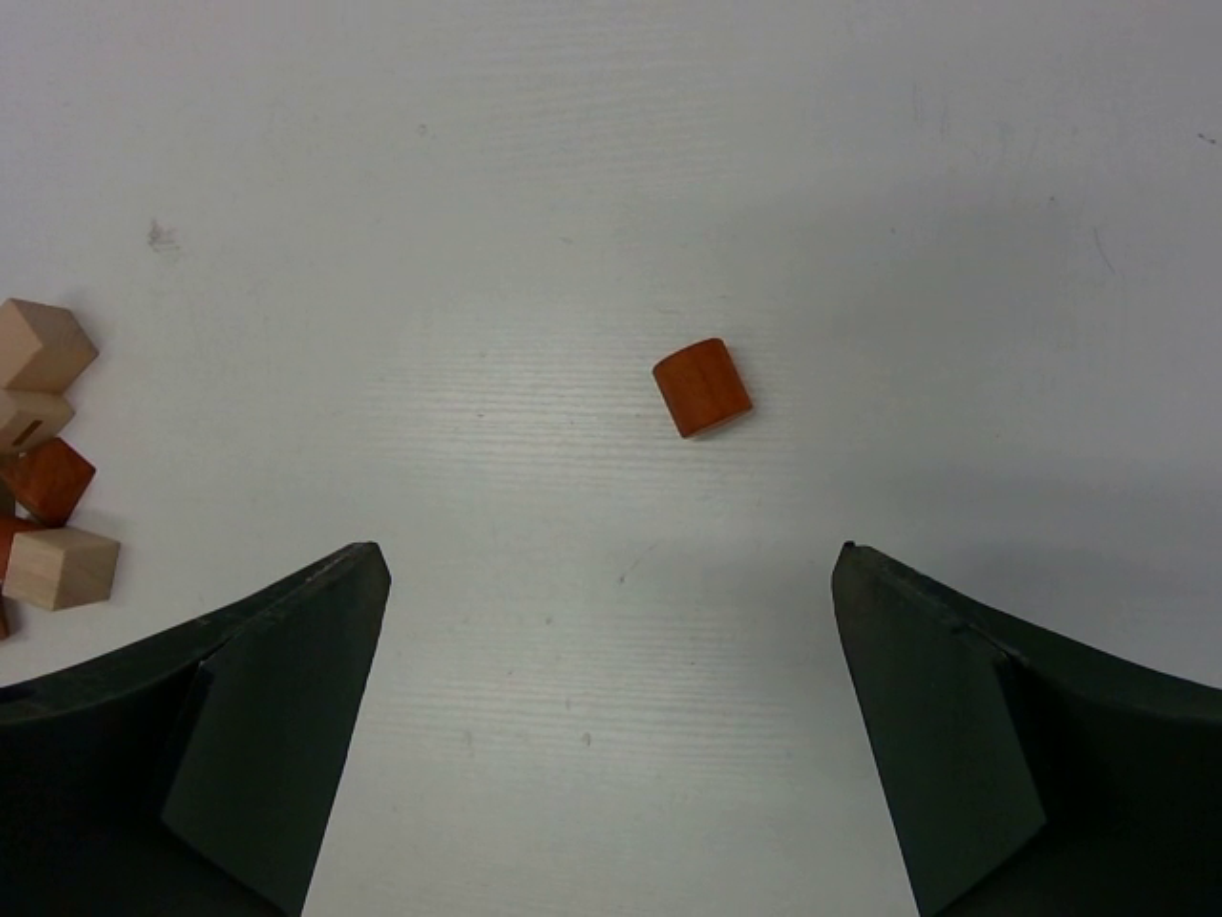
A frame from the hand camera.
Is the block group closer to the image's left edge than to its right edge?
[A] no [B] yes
B
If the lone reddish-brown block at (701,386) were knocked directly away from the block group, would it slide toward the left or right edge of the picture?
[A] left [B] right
B
